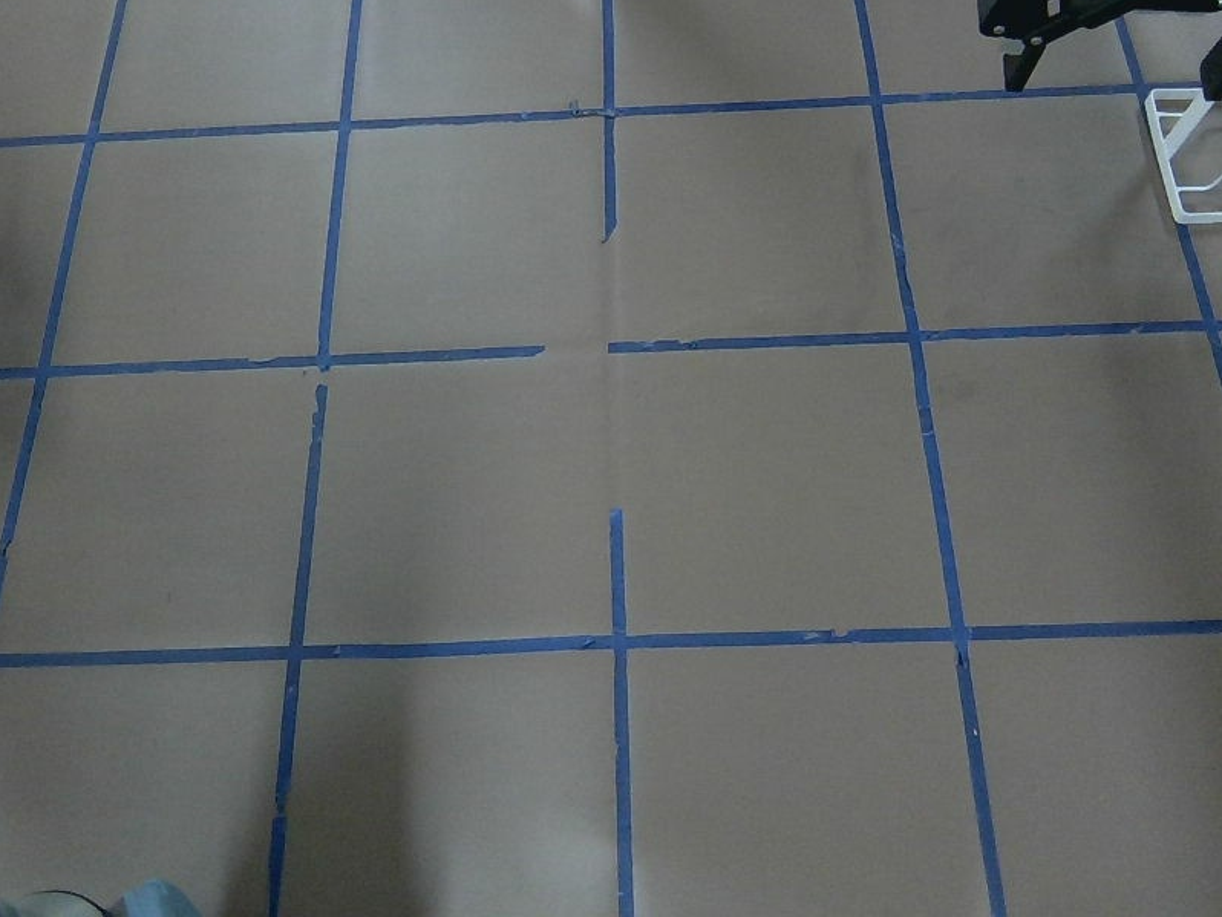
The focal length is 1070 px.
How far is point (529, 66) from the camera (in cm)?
100.7
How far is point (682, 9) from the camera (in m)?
1.03
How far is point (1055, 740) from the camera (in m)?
0.74
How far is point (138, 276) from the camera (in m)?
0.94
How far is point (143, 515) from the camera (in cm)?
84.2
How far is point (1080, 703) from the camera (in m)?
0.75
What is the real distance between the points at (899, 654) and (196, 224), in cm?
69.1
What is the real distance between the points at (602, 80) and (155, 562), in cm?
57.0
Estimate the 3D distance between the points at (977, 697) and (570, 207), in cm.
51.0
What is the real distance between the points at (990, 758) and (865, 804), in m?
0.09
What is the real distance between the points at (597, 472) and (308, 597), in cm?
24.0
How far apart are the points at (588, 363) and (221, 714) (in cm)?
38.3
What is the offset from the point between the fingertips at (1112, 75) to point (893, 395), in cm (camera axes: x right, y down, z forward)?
-0.6, 16.3, 34.7
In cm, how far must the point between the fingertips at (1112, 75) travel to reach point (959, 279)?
39.7
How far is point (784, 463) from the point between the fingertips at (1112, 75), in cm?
40.1
